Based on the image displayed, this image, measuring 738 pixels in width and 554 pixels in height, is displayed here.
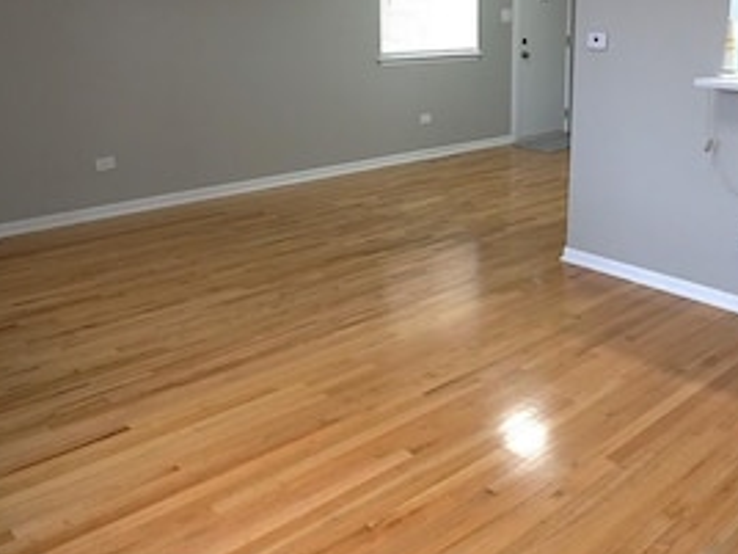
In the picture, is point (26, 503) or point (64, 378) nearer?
point (26, 503)

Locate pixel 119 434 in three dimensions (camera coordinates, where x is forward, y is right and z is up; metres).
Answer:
(3.01, -0.83, -0.52)

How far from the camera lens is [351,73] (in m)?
6.48

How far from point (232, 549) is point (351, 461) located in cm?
49

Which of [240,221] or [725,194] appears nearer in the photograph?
[725,194]

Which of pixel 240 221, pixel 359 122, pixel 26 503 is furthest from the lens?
pixel 359 122

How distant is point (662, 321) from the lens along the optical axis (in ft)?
11.7

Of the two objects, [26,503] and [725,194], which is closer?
[26,503]

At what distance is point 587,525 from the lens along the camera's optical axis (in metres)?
2.30

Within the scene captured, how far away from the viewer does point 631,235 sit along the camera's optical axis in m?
4.03

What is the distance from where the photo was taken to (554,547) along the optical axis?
2.23 meters

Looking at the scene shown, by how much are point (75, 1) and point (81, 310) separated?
2.28m

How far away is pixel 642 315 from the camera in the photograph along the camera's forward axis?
3.64 meters

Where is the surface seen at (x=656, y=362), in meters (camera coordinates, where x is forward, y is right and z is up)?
(3.18, 1.25, -0.37)

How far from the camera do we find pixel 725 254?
359 cm

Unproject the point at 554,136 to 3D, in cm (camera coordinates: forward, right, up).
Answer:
(785, 202, 151)

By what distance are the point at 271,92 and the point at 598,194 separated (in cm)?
305

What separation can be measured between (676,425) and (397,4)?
5.05 metres

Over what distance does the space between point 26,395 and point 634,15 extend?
3.20 m

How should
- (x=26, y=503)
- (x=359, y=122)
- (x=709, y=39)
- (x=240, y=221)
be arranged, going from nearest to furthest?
(x=26, y=503), (x=709, y=39), (x=240, y=221), (x=359, y=122)

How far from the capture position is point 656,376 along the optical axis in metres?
3.07

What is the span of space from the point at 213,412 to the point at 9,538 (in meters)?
0.76

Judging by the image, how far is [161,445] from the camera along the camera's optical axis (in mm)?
2922
